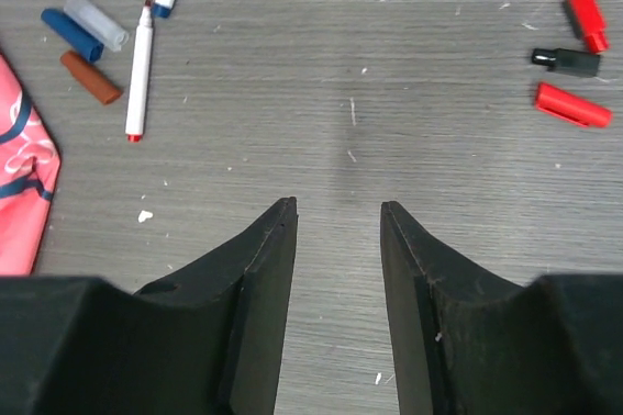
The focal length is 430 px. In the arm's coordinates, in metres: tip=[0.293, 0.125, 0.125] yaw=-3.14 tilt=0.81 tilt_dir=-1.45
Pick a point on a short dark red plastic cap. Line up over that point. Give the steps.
Short dark red plastic cap: pixel (553, 101)
Going straight down, the gripper lands at: (363, 173)
Gap right in the picture ≈ 0.105 m
Gap up in the picture ≈ 0.042 m
Picture right, in the arm's axes = (cos(yaw), sin(yaw)) = (cos(-3.14), sin(-3.14)) = (-1.000, -0.002)
Picture up, in the arm's axes = (-sin(yaw), cos(yaw)) = (0.002, -1.000)
Move = gap right × picture right + gap up × picture up = 0.105 × (-1.000, -0.002) + 0.042 × (0.002, -1.000) = (-0.105, -0.042) m
Target = tip + move = (0.293, 0.125) + (-0.105, -0.042) = (0.188, 0.083) m
Distance to move = √((-0.105)² + (-0.042)²) = 0.113 m
Already lined up (within 0.02 m)? 0.113 ≥ 0.02, so no
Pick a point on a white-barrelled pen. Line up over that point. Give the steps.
White-barrelled pen: pixel (145, 33)
Going straight down, the gripper lands at: (363, 173)
Gap right in the picture ≈ -0.132 m
Gap up in the picture ≈ 0.085 m
Picture right, in the arm's axes = (cos(yaw), sin(yaw)) = (cos(-3.14), sin(-3.14)) = (-1.000, -0.002)
Picture up, in the arm's axes = (-sin(yaw), cos(yaw)) = (0.002, -1.000)
Move = gap right × picture right + gap up × picture up = -0.132 × (-1.000, -0.002) + 0.085 × (0.002, -1.000) = (0.132, -0.085) m
Target = tip + move = (0.293, 0.125) + (0.132, -0.085) = (0.425, 0.040) m
Distance to move = √(0.132² + (-0.085)²) = 0.157 m
Already lined up (within 0.02 m)? 0.157 ≥ 0.02, so no
